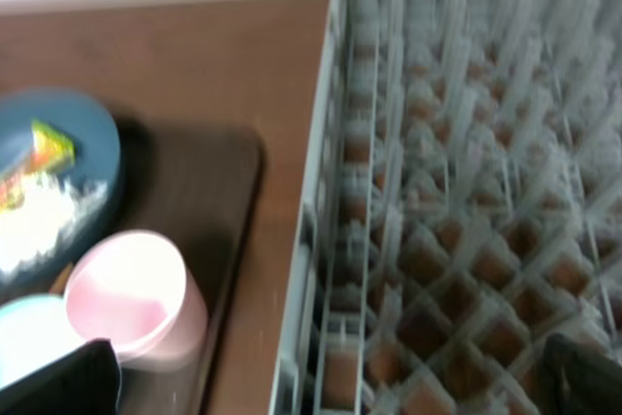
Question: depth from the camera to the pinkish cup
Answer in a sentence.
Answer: Relative to the camera, the pinkish cup sits at a depth of 298 mm.

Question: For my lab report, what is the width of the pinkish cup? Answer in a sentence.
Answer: Width-wise, the pinkish cup comes in at 75 mm.

